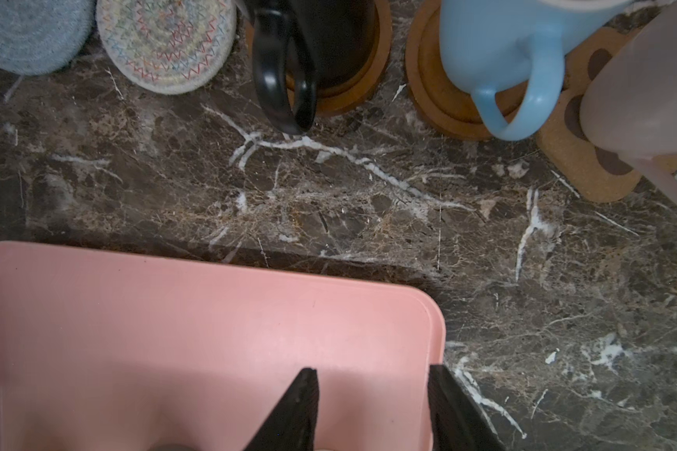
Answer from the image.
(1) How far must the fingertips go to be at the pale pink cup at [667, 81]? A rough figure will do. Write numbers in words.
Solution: nineteen centimetres
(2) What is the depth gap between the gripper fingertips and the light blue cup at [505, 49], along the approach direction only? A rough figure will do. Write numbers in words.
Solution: eight centimetres
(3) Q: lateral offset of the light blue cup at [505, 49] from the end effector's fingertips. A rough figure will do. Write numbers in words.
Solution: right by six centimetres
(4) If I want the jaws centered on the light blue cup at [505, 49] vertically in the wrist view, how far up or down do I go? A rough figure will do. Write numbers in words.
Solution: up by ten centimetres
